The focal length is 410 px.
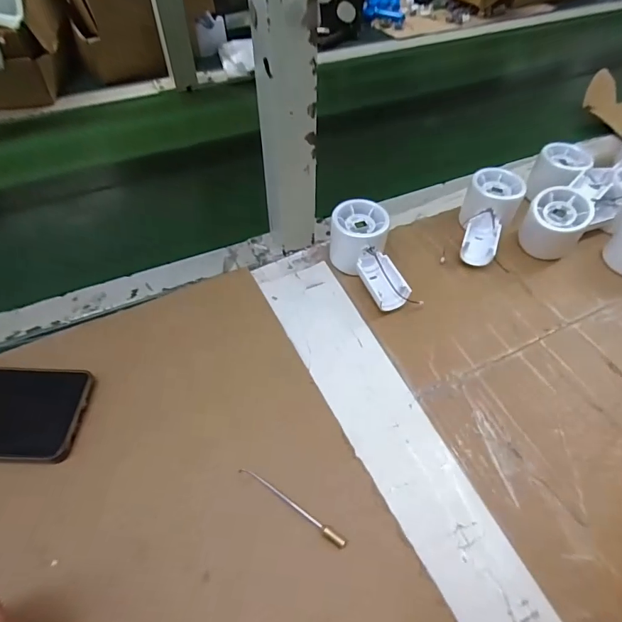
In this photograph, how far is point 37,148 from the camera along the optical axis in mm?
796

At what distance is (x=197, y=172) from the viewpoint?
91.6 cm

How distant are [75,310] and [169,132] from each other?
2.517 feet

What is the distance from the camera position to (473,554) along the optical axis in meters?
0.29

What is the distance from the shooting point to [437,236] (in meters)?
0.48

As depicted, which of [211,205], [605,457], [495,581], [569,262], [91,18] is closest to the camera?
[495,581]

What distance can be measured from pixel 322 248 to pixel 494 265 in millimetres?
191

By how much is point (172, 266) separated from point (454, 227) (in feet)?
1.07

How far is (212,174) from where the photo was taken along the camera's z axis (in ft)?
3.11

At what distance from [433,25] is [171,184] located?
67.2cm

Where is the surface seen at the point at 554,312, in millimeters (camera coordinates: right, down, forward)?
(249, 1, 419)

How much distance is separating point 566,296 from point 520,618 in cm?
30.2

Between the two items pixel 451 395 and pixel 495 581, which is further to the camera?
pixel 451 395

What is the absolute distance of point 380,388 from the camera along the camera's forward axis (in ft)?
1.20

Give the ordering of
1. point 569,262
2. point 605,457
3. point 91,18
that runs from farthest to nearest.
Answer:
point 91,18 → point 569,262 → point 605,457

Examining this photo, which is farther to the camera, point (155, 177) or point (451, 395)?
point (155, 177)

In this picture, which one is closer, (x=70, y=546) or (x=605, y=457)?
(x=70, y=546)

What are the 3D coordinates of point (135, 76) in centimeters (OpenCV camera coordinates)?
(-30.4, -40.6, 71.2)

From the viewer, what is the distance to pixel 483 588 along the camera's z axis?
0.910 ft

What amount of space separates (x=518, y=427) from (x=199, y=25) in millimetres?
840

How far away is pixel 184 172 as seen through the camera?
88.6 centimetres

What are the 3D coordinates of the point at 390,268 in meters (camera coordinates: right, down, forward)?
(0.080, -0.042, 0.410)

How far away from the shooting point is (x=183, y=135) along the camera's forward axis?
40.78 inches
